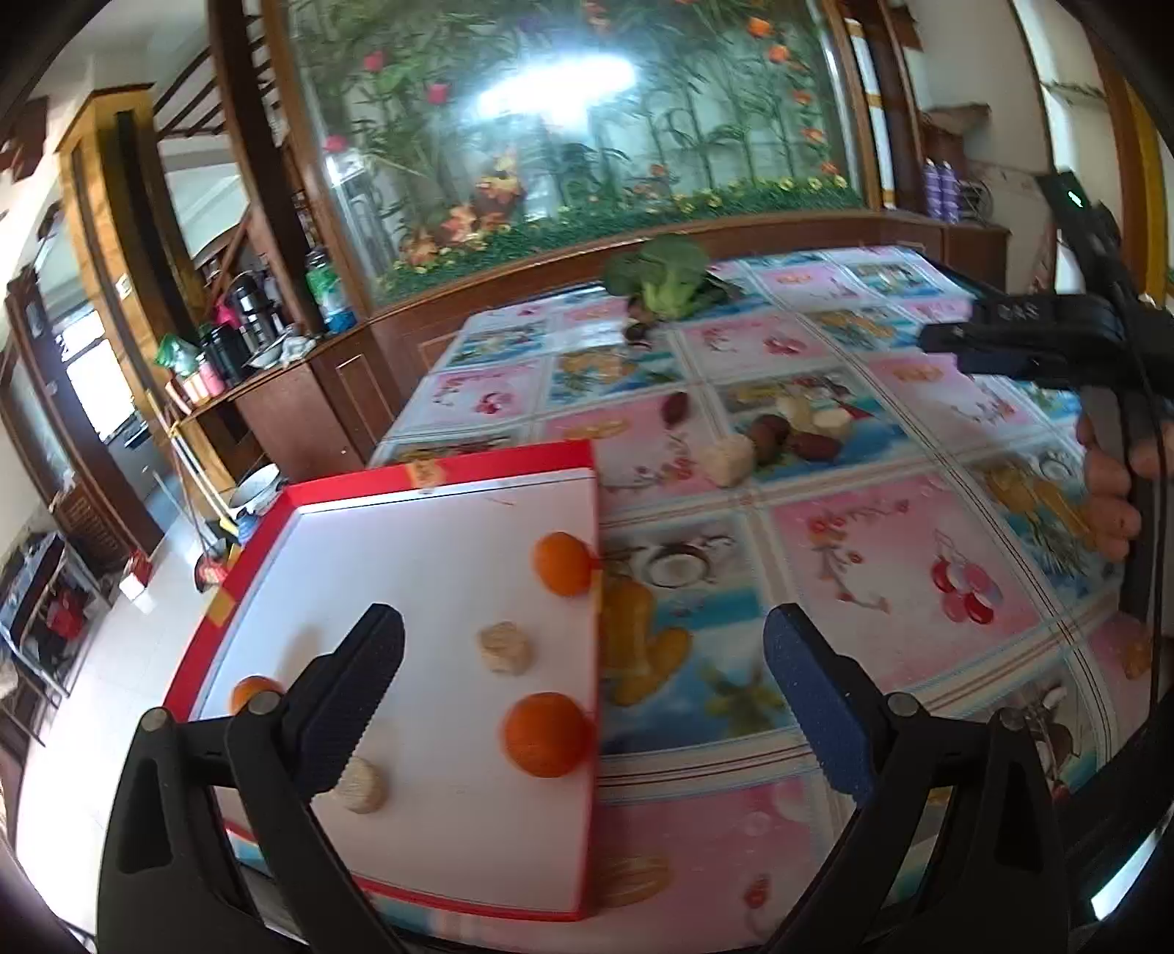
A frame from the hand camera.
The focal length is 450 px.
(1) What gripper opening do I need for the beige chunk seen at (727, 461)? Roughly is fine. Spell it out.
Solution: Three centimetres
(2) Which is more close to camera, the red-rimmed white tray or the aquarium?
Solution: The red-rimmed white tray
(3) The beige chunk seen at (727, 461) — depth? Roughly is fine. Spell it out.
Solution: Twenty-five centimetres
(4) Please tell me the depth of the orange seen at (544, 730) as seen from the camera. Roughly is fine. Spell it out.
Solution: Fourteen centimetres
